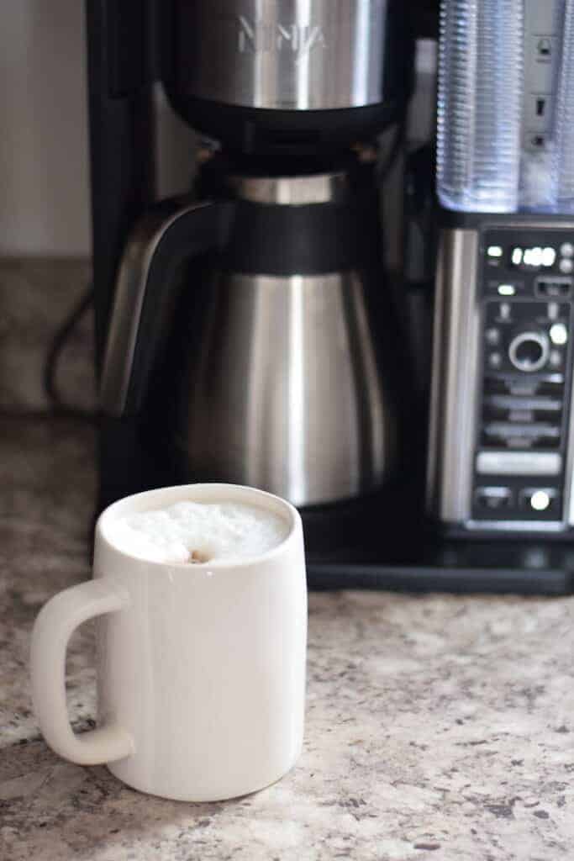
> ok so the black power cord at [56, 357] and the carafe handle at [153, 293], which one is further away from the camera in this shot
the black power cord
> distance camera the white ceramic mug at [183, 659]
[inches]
35 inches
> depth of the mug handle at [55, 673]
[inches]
35 inches
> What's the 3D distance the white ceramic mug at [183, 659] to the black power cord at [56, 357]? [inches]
19 inches
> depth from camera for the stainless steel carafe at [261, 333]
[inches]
44 inches
